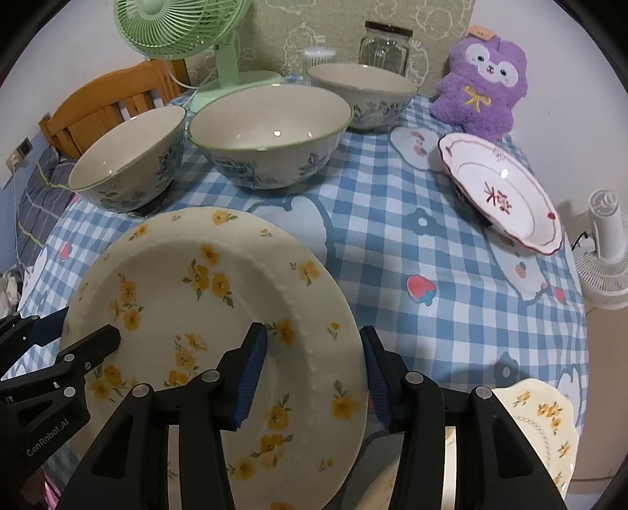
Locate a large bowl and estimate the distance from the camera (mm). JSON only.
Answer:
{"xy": [130, 156], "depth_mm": 180}

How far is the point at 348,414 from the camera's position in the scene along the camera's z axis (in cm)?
8.8

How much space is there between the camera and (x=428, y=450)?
0.145ft

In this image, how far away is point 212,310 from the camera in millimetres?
137

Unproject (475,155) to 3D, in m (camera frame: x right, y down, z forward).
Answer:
(0.202, -0.141, 0.225)

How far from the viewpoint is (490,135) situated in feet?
0.833

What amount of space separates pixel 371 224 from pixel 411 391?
13.8 centimetres

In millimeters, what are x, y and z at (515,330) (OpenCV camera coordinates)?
(166, 50, 141)

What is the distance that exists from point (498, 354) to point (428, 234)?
0.114 meters

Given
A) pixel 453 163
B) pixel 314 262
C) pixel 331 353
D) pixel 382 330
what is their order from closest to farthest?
pixel 331 353, pixel 314 262, pixel 382 330, pixel 453 163

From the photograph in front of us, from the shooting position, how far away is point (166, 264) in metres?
0.136

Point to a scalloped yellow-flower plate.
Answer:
[541, 423]

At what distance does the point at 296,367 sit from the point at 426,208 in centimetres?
17.5

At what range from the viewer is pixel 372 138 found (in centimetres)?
24.7

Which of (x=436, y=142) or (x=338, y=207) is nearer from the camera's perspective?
(x=338, y=207)

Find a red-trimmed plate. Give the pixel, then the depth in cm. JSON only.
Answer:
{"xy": [502, 188], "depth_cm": 21.5}

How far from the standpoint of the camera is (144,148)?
0.183m

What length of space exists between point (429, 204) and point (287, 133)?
146mm

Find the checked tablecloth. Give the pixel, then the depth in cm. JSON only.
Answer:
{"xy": [412, 251], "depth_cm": 17.4}

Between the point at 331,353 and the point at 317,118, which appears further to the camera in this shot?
the point at 317,118

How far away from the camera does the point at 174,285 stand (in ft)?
0.461
